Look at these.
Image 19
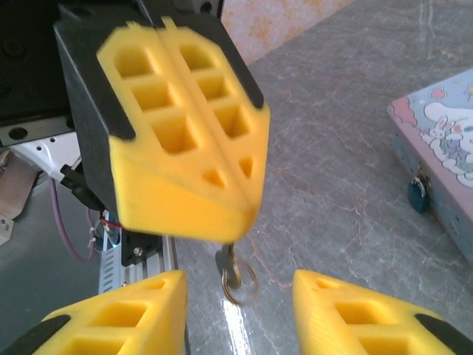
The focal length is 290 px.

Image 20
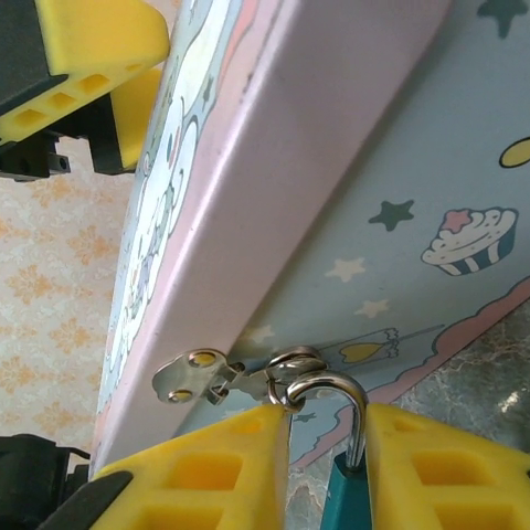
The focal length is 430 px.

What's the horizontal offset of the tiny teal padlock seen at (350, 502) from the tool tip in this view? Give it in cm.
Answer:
0.5 right
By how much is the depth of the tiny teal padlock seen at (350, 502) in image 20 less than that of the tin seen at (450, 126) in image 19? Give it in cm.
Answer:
17.1
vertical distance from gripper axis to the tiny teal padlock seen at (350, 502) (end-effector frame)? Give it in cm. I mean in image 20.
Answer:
1.8 down
